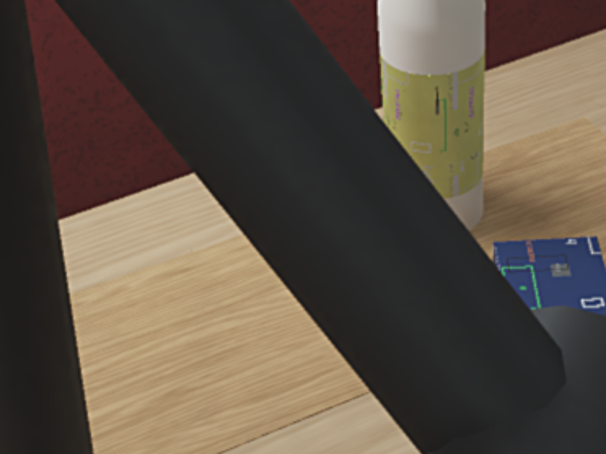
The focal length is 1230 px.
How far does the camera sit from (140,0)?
1.047 ft

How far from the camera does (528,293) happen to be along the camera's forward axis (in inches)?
33.90

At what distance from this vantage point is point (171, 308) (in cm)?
92.3

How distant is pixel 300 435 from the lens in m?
0.81

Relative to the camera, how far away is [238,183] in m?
0.33

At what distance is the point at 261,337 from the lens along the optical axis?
2.919 feet
